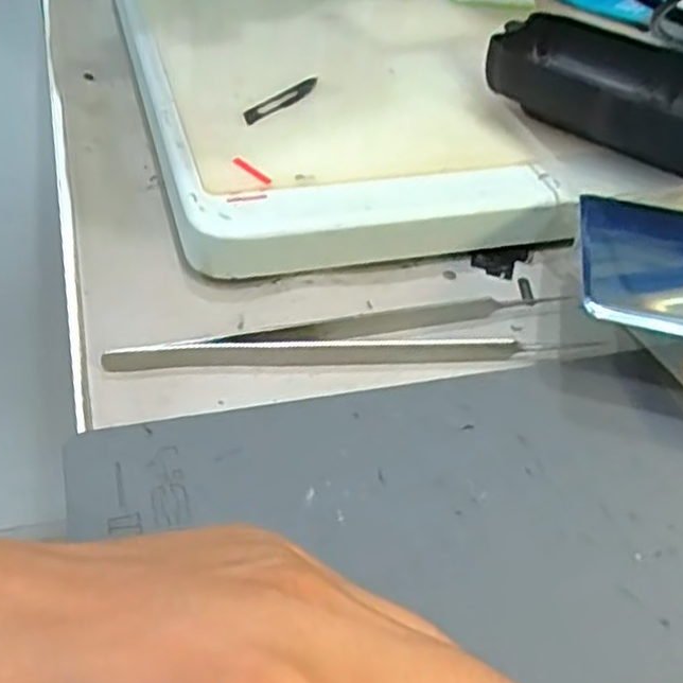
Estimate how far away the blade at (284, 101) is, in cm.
31.0
